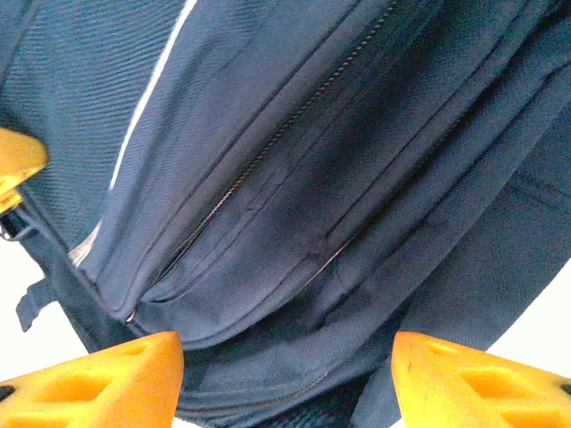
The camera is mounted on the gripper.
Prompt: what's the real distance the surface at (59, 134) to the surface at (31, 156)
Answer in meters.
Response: 0.025

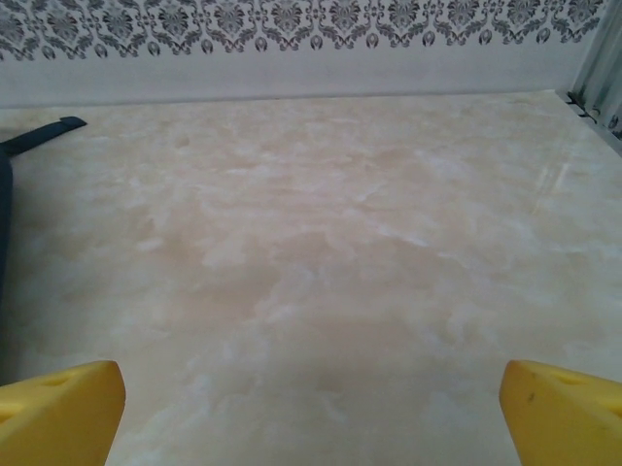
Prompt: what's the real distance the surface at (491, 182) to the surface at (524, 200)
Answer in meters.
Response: 0.028

